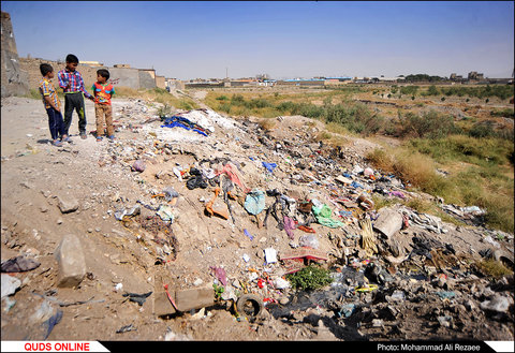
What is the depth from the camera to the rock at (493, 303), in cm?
230.3
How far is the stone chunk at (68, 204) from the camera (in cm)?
306.6
